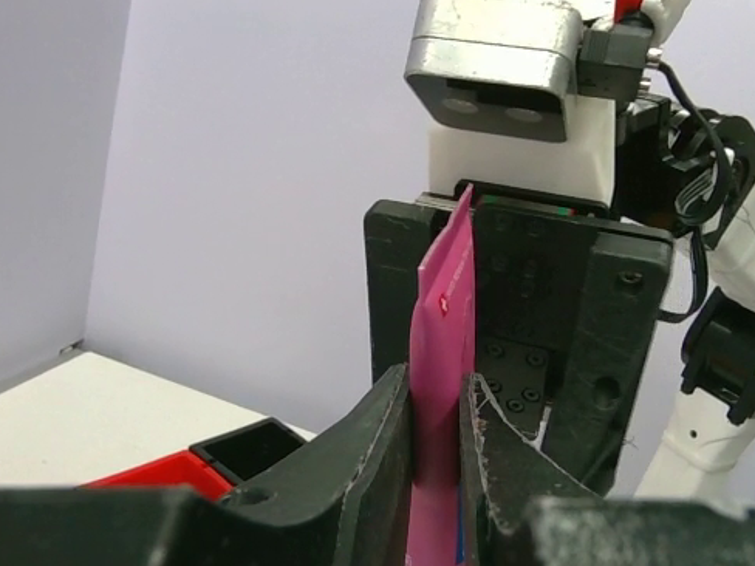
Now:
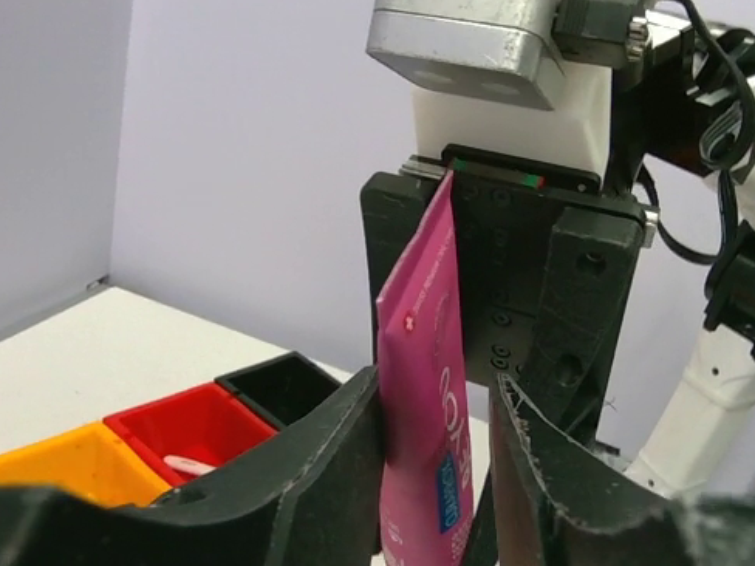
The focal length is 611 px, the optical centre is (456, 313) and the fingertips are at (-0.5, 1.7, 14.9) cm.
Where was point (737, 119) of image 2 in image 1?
[709, 184]
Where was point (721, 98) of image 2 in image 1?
[694, 165]
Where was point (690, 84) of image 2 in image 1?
[666, 152]
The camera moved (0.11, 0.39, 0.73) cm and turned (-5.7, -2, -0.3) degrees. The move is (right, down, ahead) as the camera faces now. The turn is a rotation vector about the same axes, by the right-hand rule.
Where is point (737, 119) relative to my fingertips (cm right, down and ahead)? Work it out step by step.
In image 1: (709, 184)
Lens distortion: small
Corrected for the turn = (709, 184) rotated by (5.7, 2, 0.3) degrees = (742, 118)
Disparity in x = 742 − 737 = 5 px, too small to triangulate
Depth ≈ 25.0 cm
Right of the camera = (x − centre x) × depth ÷ focal length = (737 − 456) × 25.0 ÷ 611 = 11.5 cm
Down from the camera = (y − centre y) × depth ÷ focal length = (119 − 313) × 25.0 ÷ 611 = -7.9 cm
From the fingertips = (right, down, depth) − fingertips = (11.5, -7.9, 25.0) − (-0.5, 1.7, 14.9) = (12.0, -9.6, 10.1) cm
Between the fingers? no
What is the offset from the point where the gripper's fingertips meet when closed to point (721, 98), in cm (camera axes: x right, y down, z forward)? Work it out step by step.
In image 1: (694, 165)
Lens distortion: small
Corrected for the turn = (694, 165) rotated by (5.7, 2, 0.3) degrees = (728, 97)
Disparity in x = 728 − 721 = 7 px, too small to triangulate
Depth ≈ 24.3 cm
Right of the camera ≈ 10.7 cm
Down from the camera ≈ -8.7 cm
From the fingertips = (right, down, depth) − fingertips = (10.7, -8.7, 24.3) − (-0.5, 1.7, 14.9) = (11.2, -10.4, 9.4) cm
Between the fingers? no
